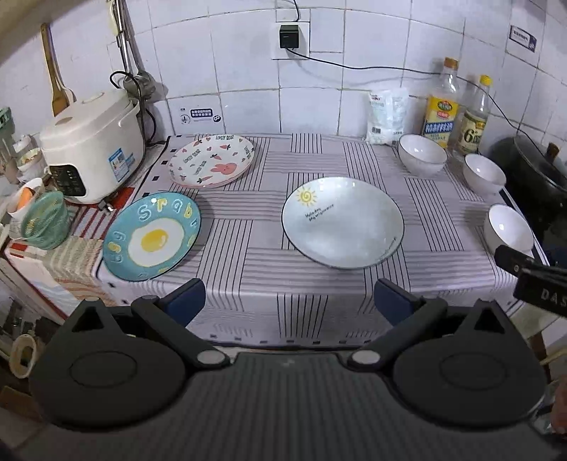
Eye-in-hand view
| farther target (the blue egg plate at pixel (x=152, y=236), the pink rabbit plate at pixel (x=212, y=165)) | pink rabbit plate |
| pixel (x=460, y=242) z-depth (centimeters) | 41.0 |
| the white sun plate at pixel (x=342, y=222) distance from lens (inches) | 17.7 |
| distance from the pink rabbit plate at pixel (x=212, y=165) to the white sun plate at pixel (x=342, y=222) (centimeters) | 31.5 |
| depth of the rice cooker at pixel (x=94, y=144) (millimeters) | 415 |
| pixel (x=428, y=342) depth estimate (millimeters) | 61 |
